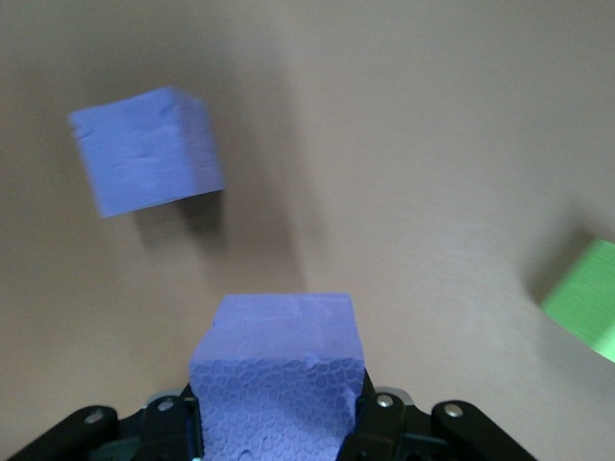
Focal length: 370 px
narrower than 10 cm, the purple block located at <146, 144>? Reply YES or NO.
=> YES
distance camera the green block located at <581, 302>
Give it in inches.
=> 8.7 in, roughly.
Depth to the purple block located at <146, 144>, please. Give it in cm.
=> The depth is 20.8 cm.
